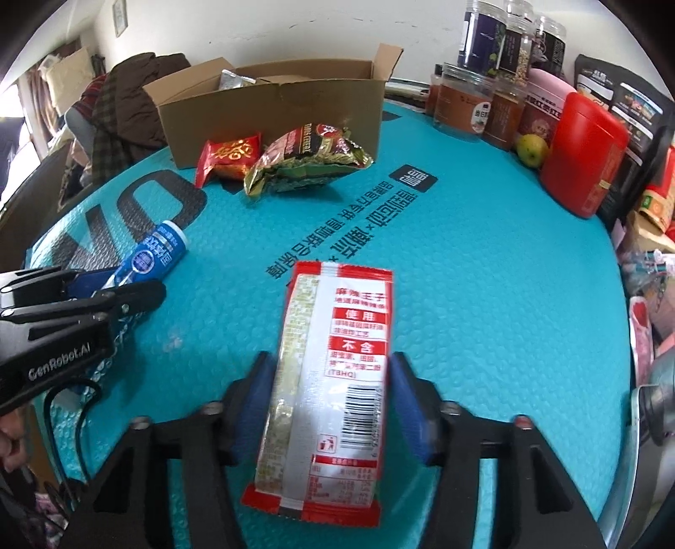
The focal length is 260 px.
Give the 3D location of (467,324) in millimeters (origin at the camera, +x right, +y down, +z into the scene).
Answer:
(79, 21, 136)

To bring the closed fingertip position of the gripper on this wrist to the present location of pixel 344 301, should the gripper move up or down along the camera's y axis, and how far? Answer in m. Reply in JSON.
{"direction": "up", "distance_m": 0.030}

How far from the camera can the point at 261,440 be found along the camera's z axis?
0.310 ft

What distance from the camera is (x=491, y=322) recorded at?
0.136 m

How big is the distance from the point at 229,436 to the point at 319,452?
0.147 ft

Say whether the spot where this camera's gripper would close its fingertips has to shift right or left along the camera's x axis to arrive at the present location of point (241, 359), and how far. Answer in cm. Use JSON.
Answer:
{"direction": "left", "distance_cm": 4.8}

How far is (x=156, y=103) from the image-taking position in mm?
174

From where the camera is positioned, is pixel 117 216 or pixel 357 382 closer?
pixel 357 382

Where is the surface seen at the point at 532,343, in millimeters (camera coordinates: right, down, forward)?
(126, 35, 127)

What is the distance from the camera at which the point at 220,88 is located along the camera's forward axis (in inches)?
10.27

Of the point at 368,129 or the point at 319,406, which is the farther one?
the point at 368,129

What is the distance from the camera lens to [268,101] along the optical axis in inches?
7.07

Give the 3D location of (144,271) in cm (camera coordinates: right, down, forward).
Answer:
(-11.8, -1.1, 13.2)

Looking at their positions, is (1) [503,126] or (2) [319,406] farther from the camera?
(1) [503,126]

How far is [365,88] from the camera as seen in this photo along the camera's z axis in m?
0.171

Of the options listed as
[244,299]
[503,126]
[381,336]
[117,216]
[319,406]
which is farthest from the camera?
[503,126]

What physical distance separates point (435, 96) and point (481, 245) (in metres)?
0.333

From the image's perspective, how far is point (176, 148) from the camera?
8.73 inches

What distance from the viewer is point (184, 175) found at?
236 mm

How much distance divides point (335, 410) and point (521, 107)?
1.470 ft

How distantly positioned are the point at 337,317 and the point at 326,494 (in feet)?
0.280

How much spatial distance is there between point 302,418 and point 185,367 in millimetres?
71

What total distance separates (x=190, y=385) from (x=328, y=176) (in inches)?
6.39

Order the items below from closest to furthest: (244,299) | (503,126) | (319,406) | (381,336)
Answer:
(319,406), (381,336), (244,299), (503,126)

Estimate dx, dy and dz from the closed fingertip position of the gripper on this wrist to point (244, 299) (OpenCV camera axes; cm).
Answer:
(-5.3, -3.0, 1.7)

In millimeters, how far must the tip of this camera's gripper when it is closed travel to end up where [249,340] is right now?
46

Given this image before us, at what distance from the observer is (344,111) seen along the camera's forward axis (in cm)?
19.0
